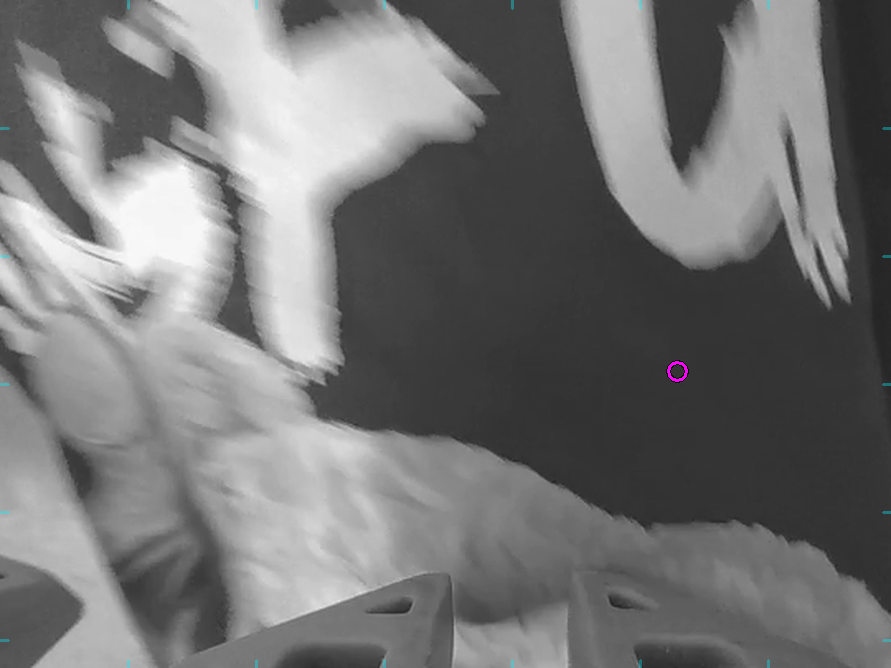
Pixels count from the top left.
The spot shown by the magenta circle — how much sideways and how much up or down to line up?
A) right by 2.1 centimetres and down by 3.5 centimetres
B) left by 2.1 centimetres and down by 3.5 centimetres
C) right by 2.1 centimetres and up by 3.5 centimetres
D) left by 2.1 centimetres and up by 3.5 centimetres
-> C
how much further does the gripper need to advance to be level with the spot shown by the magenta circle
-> 0.5 centimetres
